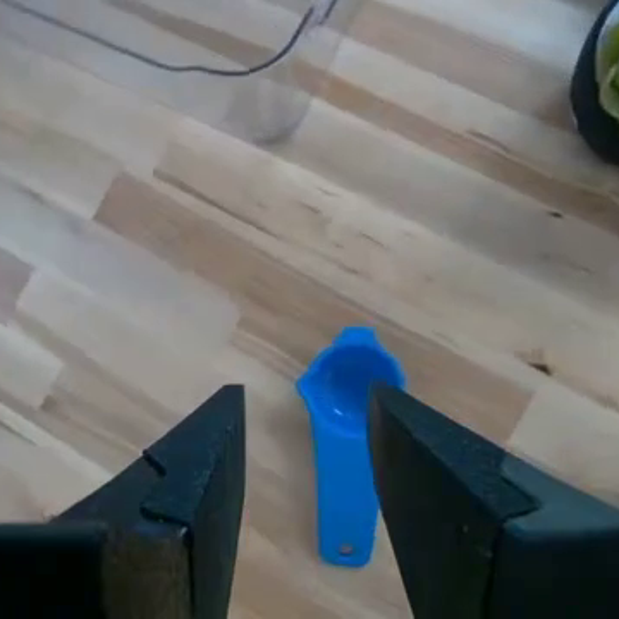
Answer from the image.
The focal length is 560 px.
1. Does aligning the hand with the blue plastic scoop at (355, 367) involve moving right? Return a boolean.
true
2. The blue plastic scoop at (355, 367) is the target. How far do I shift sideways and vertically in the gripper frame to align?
right by 4.4 cm, then down by 8.4 cm
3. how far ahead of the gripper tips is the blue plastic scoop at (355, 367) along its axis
18.8 cm
